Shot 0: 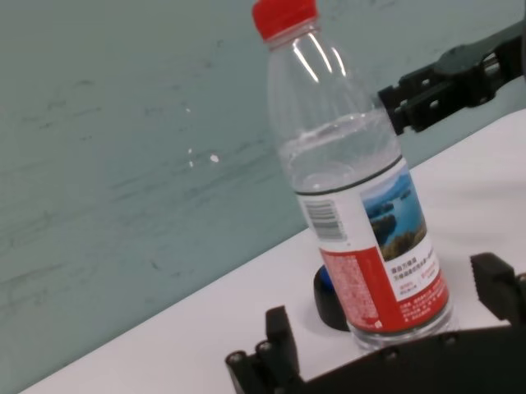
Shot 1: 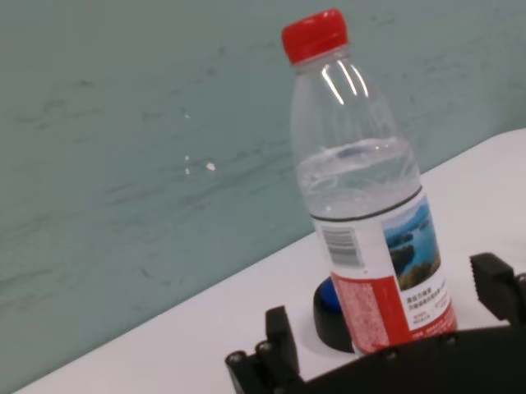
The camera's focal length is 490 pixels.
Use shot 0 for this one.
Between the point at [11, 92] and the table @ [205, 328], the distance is 28 centimeters.
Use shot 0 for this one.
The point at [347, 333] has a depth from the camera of 36 centimeters.
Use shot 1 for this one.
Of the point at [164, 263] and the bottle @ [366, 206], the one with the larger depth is the point at [164, 263].
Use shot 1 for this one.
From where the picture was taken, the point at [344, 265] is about 27 centimeters away.
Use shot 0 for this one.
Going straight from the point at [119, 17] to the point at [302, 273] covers 31 centimeters.
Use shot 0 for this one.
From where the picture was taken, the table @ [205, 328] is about 46 centimeters away.
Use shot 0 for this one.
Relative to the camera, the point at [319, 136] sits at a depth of 25 centimeters.
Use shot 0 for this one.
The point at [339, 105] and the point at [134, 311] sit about 36 centimeters from each other.
